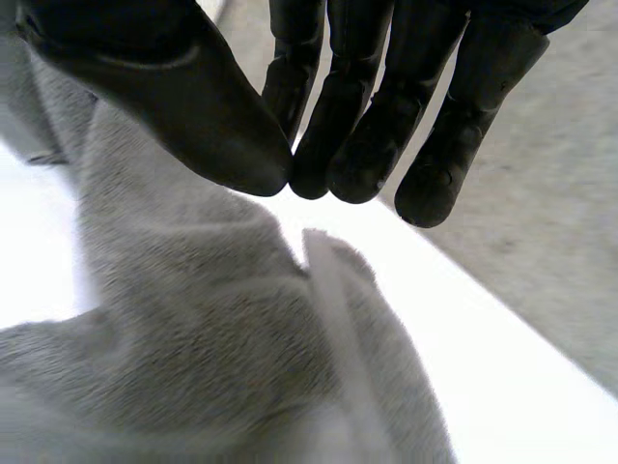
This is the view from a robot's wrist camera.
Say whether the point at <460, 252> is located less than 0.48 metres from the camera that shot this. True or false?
False
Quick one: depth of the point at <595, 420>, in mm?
451 millimetres
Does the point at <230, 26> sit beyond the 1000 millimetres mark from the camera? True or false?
False
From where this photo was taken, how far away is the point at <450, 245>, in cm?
64.5 centimetres
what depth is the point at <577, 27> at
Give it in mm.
524 millimetres
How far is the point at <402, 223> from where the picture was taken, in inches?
25.9 inches
